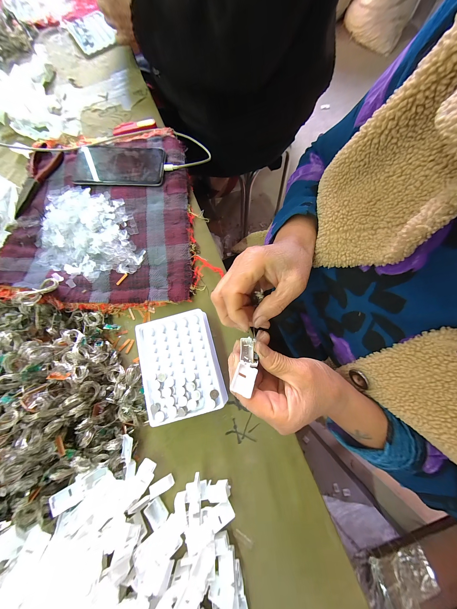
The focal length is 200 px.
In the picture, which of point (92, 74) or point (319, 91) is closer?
point (92, 74)

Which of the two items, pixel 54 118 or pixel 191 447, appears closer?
pixel 191 447

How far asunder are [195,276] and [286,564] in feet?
1.24

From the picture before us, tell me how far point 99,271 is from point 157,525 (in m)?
0.34

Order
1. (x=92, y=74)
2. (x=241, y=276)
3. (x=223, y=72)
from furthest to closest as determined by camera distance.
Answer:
(x=92, y=74)
(x=223, y=72)
(x=241, y=276)

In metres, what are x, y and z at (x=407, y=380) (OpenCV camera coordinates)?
(0.172, 0.073, 0.191)

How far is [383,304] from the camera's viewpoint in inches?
7.98

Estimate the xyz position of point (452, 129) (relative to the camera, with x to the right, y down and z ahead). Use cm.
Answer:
(12.2, -9.6, 10.9)

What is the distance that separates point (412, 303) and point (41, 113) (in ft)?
2.37

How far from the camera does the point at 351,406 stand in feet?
0.68

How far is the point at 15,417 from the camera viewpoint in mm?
209

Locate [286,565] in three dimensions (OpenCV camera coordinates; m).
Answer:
(0.067, 0.302, 0.231)

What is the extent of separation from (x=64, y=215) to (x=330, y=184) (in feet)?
1.31

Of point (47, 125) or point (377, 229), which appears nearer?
point (377, 229)

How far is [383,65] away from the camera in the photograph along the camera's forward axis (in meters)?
1.47

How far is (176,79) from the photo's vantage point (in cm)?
44.3

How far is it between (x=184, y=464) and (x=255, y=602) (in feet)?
0.51

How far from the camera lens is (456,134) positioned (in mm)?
108

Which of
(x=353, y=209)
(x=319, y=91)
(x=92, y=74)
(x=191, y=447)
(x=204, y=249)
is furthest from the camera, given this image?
(x=319, y=91)

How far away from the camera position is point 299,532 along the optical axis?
0.784ft

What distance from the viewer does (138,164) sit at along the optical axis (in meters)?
0.35

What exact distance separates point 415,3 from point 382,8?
0.841 feet

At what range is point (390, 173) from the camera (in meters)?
0.18
